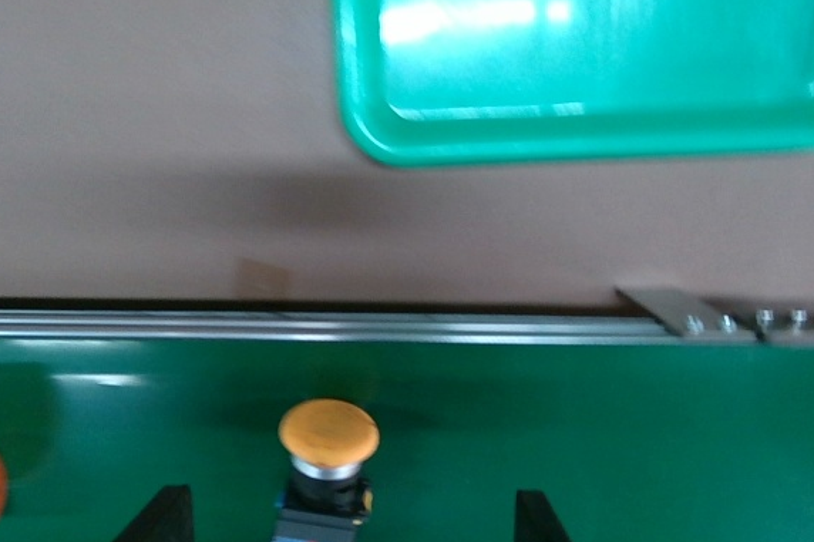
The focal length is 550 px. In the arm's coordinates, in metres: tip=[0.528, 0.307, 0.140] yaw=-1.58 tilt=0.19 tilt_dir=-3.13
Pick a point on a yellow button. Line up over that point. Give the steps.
Yellow button: at (329, 433)
Spot straight below the gripper: (367, 386)
Error right in the image ~ -0.015 m
Error up in the image ~ -0.012 m
Image right, in the arm's axes = (cos(yaw), sin(yaw)) = (cos(-1.58), sin(-1.58)) = (-0.009, -1.000)
Image up, in the arm's axes = (-sin(yaw), cos(yaw)) = (1.000, -0.009)
Move = error right * image right + error up * image up = -0.015 * (-0.009, -1.000) + (-0.012) * (1.000, -0.009) = (-0.012, 0.015) m
Goal = tip + move = (0.528, 0.307) + (-0.012, 0.015) = (0.516, 0.322) m
Length of the move = sqrt((-0.012)**2 + 0.015**2) = 0.019 m
Lined up already (within 0.02 m)? 0.019 < 0.02, so yes
